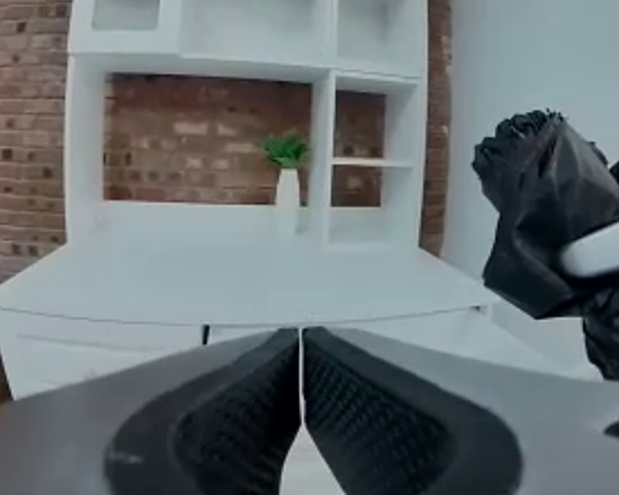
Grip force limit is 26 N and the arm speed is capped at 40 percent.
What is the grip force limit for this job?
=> 26 N
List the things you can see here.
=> A white desk with shelves, a white vase with a green plant, a brick wall, a pale wall, gripper fingers and something covered in black material.
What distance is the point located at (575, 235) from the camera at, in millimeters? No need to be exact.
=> 192 mm
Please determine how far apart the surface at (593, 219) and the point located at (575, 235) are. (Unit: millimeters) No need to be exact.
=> 18 mm
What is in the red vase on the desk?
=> The vase is white; it holds a green plant.
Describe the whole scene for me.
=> A white desk with a shelving hutch stands against a brick wall, and a white vase with a green plant sits on it. Dark textured gripper fingers are in the foreground. On the right, something wrapped in crinkled black material is in front of a pale wall.
